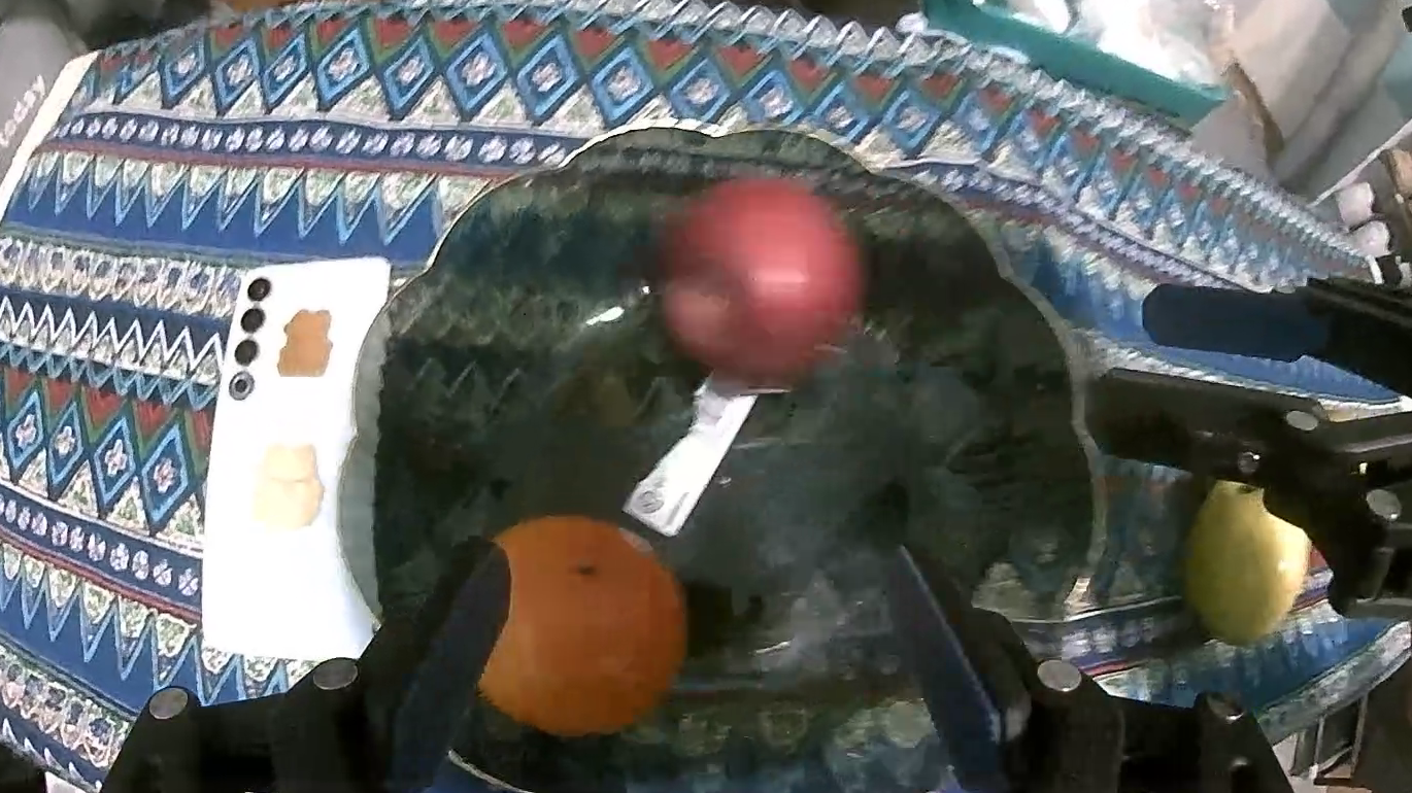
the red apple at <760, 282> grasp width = 7 cm
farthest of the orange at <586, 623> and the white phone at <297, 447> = the white phone
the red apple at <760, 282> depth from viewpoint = 18 cm
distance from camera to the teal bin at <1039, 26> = 38 cm
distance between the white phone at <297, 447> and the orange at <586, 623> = 14 cm
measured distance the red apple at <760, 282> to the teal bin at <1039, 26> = 40 cm
